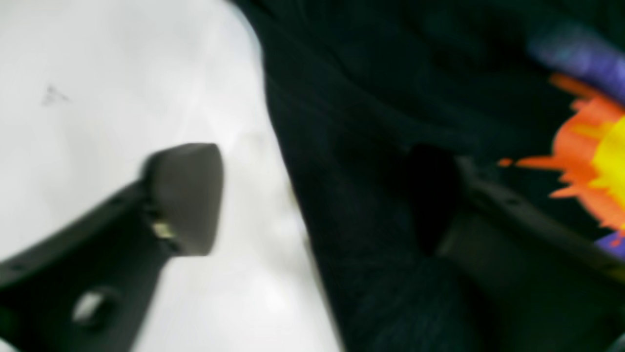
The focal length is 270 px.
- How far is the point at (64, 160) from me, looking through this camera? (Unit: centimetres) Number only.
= 16.4
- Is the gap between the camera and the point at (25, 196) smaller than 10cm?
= No.
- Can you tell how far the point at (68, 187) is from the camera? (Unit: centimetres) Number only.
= 16.3
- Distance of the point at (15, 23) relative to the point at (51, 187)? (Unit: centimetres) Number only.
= 10.7
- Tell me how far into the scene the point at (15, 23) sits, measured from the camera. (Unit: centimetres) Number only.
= 16.4
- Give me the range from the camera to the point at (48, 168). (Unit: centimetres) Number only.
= 16.3
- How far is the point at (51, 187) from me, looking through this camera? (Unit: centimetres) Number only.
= 16.3
